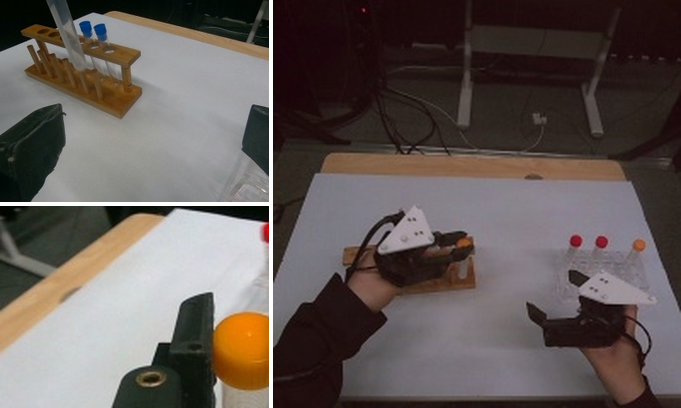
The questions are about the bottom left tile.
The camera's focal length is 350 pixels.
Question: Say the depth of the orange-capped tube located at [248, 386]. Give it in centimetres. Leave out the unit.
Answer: 8.2

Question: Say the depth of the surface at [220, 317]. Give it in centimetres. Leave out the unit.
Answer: 40.3

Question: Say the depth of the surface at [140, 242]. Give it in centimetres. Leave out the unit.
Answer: 57.5

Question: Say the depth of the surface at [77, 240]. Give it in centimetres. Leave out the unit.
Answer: 194.3

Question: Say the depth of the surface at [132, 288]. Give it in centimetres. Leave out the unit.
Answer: 48.5

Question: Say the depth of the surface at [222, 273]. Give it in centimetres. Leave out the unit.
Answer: 46.6

